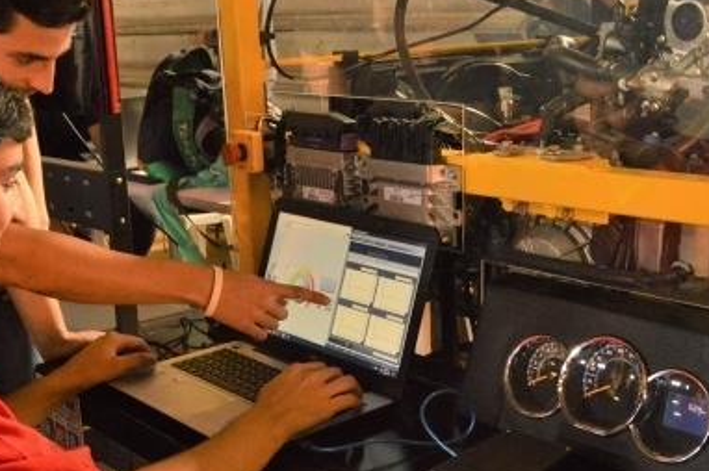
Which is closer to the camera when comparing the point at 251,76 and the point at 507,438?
the point at 507,438

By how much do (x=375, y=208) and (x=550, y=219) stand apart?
0.98 ft

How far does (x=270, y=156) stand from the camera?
1.82 m

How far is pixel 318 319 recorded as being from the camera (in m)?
1.57

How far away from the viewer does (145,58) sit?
632 cm

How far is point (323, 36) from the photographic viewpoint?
6.60 feet

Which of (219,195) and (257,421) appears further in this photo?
(219,195)

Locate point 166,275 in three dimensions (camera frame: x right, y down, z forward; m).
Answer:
(-0.30, 0.06, 1.57)

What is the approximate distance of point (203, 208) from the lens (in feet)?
10.6

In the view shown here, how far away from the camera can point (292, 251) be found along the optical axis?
1.66 meters

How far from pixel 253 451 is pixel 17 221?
0.72 metres

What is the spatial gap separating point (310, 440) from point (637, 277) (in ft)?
1.57

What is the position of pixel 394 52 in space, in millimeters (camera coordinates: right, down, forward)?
(76, -347, 1887)

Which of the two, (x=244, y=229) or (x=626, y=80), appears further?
(x=244, y=229)

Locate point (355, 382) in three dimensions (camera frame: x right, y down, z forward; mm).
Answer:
(1, 207, 1400)

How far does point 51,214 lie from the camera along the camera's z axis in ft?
7.18

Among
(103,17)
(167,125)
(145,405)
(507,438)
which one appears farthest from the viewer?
(167,125)

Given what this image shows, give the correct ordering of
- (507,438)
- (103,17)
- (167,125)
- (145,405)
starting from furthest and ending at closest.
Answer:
(167,125) → (103,17) → (145,405) → (507,438)

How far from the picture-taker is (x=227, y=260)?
2.85 m

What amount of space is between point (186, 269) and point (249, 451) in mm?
425

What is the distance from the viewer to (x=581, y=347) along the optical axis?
124cm

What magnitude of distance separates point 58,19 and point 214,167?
1.78 m

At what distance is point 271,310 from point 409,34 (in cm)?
63
